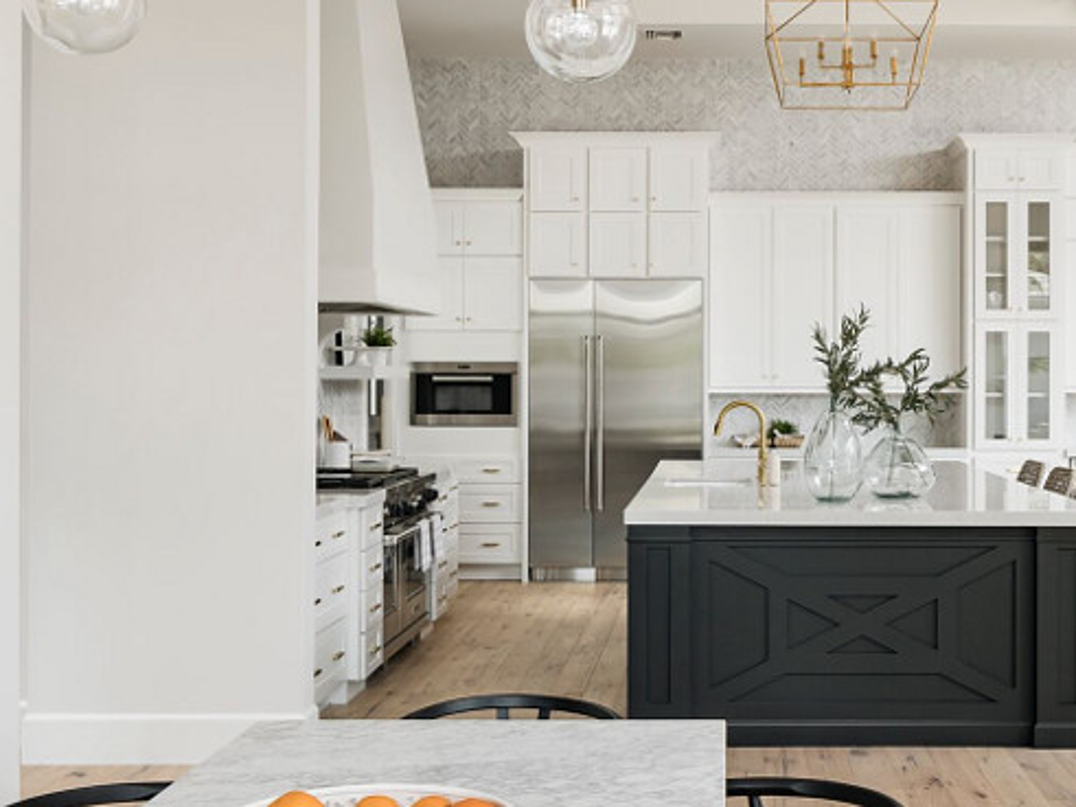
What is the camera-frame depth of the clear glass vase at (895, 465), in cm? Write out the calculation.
Edges: (897, 430), (897, 500)
Actual span parallel to the image plane ≈ 24.2 cm
Apparent span = 500 - 430 = 70 px
Focal length ≈ 1600 px
Depth = focal length · actual span / apparent span = 1600 · 24.2 / 70 = 553.1 cm
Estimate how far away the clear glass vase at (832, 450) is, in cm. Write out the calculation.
Edges: (833, 409), (832, 503)
Actual span parallel to the image plane ≈ 32.6 cm
Apparent span = √((833 - 832)² + (503 - 409)²) = 94 px
Depth = focal length · actual span / apparent span = 1600 · 32.6 / 94 = 554.9 cm
